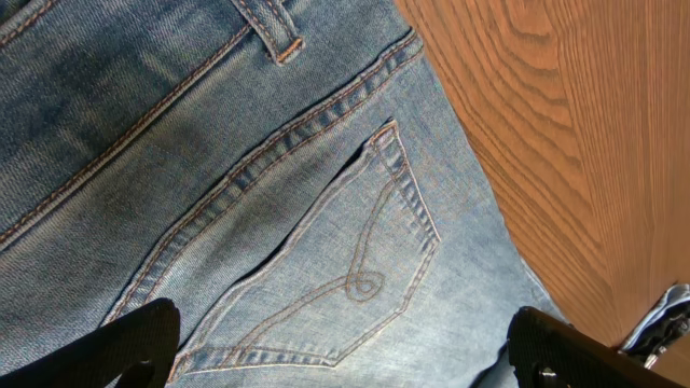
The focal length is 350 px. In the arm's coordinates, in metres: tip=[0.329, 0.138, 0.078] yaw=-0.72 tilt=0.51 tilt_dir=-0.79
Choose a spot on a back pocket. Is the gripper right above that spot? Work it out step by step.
Back pocket: pixel (295, 317)
Going straight down, the gripper lands at: (253, 192)
Gap right in the picture ≈ 0.014 m
Gap up in the picture ≈ -0.084 m
Picture right, in the arm's axes = (cos(yaw), sin(yaw)) = (cos(-0.72), sin(-0.72)) = (0.752, -0.659)
Picture up, in the arm's axes = (-sin(yaw), cos(yaw)) = (0.659, 0.752)
Move = gap right * picture right + gap up * picture up = 0.014 * (0.752, -0.659) + (-0.084) * (0.659, 0.752) = (-0.045, -0.072) m
Goal = tip + move = (0.329, 0.138) + (-0.045, -0.072) = (0.284, 0.066) m
Distance to move = sqrt((-0.045)^2 + (-0.072)^2) = 0.085 m
Lined up (within 0.02 m)? 0.085 >= 0.02, so no
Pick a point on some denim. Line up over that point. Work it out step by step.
Denim: pixel (243, 178)
Going straight down, the gripper lands at: (253, 192)
Gap right in the picture ≈ -0.004 m
Gap up in the picture ≈ 0.007 m
Picture right, in the arm's axes = (cos(yaw), sin(yaw)) = (cos(-0.72), sin(-0.72)) = (0.752, -0.659)
Picture up, in the arm's axes = (-sin(yaw), cos(yaw)) = (0.659, 0.752)
Move = gap right * picture right + gap up * picture up = -0.004 * (0.752, -0.659) + 0.007 * (0.659, 0.752) = (0.002, 0.008) m
Goal = tip + move = (0.329, 0.138) + (0.002, 0.008) = (0.331, 0.146) m
Distance to move = sqrt(0.002^2 + 0.008^2) = 0.008 m
Lined up to begin with (within 0.02 m)? 0.008 < 0.02, so yes
